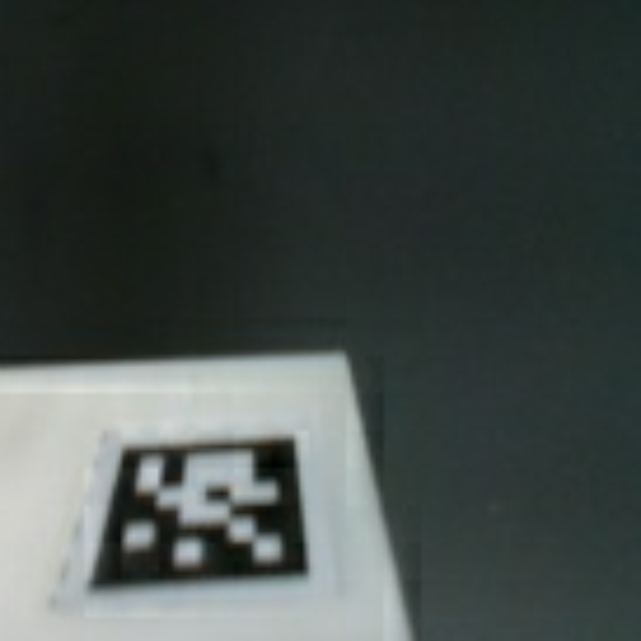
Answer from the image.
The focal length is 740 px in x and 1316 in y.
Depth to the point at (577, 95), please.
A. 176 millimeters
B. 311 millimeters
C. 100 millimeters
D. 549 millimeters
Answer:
A.
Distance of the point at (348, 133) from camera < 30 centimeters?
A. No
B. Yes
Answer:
B.
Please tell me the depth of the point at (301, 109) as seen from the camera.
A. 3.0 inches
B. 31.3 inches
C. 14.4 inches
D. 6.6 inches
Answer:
D.
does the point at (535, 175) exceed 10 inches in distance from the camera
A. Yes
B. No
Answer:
B.
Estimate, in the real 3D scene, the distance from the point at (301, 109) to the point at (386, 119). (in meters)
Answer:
0.019 meters.
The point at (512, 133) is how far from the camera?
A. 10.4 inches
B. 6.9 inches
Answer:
B.
